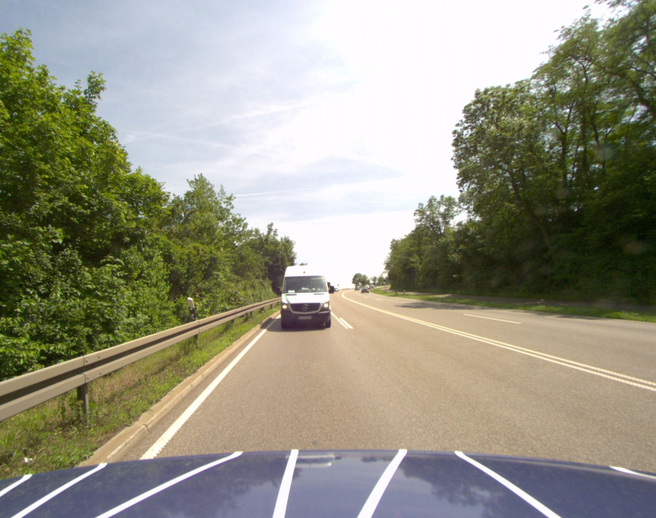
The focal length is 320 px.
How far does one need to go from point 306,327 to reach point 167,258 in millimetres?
6294

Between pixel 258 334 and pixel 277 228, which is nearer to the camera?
pixel 258 334

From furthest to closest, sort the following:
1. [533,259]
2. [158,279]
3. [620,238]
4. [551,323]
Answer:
[533,259], [620,238], [551,323], [158,279]

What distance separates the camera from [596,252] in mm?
25183

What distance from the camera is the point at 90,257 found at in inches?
352

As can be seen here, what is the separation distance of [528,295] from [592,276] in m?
5.49

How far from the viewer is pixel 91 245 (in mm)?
7869

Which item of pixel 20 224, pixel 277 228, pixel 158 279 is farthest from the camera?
pixel 277 228

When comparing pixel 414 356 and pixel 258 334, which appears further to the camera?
pixel 258 334

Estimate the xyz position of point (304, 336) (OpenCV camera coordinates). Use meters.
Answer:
(-0.87, 2.72, 10.89)

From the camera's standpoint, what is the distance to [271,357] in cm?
752

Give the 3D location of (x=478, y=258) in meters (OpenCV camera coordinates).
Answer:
(17.01, 0.10, 39.22)

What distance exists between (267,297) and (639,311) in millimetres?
25483

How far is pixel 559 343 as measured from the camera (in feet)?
30.1

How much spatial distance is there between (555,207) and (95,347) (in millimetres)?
33619

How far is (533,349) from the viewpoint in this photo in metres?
8.27

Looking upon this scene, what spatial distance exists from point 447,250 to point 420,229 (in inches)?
322

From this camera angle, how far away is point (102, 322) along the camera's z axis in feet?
20.4

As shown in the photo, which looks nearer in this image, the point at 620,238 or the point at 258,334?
the point at 258,334

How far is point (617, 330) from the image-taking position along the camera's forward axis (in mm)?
11235

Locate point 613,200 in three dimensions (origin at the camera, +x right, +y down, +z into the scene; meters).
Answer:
(16.03, -3.15, 20.50)

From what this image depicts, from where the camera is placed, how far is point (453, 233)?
52420mm

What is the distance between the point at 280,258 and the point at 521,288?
2673 cm
